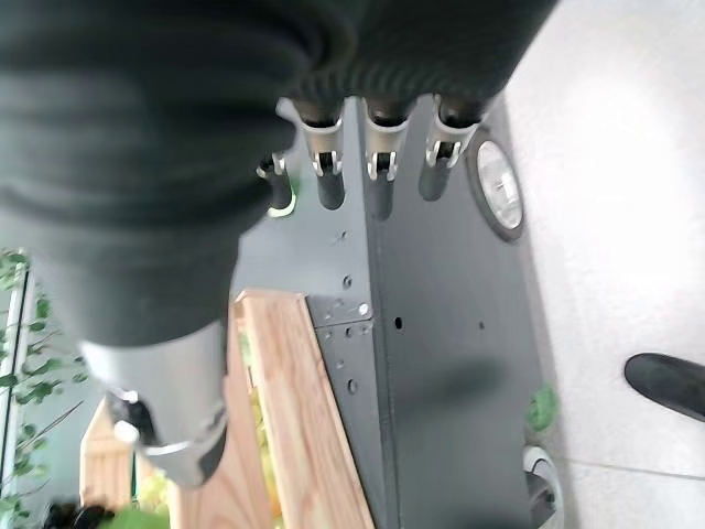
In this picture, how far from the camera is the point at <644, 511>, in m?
Its depth is about 0.475 metres.
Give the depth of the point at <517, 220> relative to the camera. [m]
Estimated at 0.596 metres.
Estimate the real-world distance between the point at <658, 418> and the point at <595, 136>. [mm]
Roughly 439 millimetres.
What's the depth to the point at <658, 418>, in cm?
Somewhere near 47.8 centimetres.
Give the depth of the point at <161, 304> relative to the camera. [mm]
The point at <161, 304> sits about 62 millimetres away.
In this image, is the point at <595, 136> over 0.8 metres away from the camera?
No
